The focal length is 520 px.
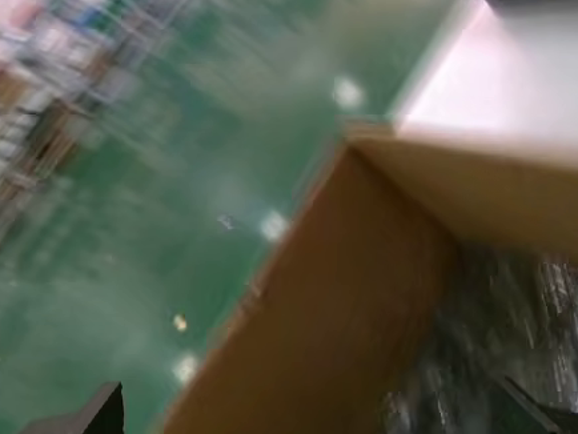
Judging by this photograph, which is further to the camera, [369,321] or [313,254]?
[369,321]

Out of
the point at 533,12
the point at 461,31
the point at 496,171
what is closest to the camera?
the point at 496,171

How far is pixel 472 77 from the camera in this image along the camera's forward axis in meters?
0.493

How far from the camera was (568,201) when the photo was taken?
0.704ft

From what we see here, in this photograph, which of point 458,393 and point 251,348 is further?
point 458,393

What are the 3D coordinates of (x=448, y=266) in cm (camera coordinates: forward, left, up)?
(37.0, -11.2, -3.4)

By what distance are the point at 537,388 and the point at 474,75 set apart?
0.978 feet

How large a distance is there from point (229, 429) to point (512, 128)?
0.316 metres

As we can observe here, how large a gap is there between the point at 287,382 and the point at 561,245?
17.3cm

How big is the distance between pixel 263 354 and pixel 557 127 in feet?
0.921

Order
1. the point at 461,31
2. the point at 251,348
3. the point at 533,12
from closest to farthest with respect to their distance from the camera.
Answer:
the point at 251,348, the point at 533,12, the point at 461,31

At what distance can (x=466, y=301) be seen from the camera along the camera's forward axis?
0.365 meters

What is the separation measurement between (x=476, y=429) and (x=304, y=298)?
0.130m

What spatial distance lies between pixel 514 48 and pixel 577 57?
0.222ft

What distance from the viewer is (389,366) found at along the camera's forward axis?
0.362 meters

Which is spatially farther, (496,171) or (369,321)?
(369,321)

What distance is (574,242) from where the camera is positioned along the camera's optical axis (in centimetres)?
25.9

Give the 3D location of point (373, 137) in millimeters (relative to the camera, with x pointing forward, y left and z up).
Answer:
(276, -45, 42)

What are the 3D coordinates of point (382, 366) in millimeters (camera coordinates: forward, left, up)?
(358, -63, -100)

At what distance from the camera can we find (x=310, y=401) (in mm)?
333

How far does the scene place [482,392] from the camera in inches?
12.96

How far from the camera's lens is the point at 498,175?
228 mm

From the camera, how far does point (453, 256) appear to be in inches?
14.57
